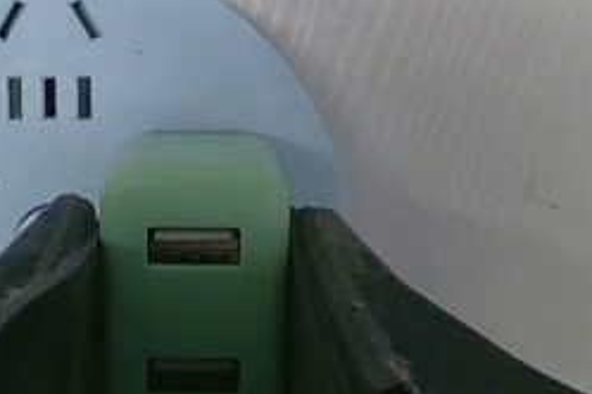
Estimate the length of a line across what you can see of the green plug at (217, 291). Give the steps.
Physical span ~ 2.4 cm
Edges: (105, 291), (284, 291)
Apparent span = 284 - 105 = 179 px
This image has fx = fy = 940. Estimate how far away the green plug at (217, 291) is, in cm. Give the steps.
Distance from the camera = focal length * physical span / apparent span = 940 * 2.4 / 179 = 12.6 cm
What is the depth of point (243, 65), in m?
0.169
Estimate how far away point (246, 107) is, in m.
0.168
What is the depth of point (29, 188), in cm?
17.0
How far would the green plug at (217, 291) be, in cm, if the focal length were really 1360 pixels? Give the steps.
Distance from the camera = focal length * physical span / apparent span = 1360 * 2.4 / 179 = 18.2 cm
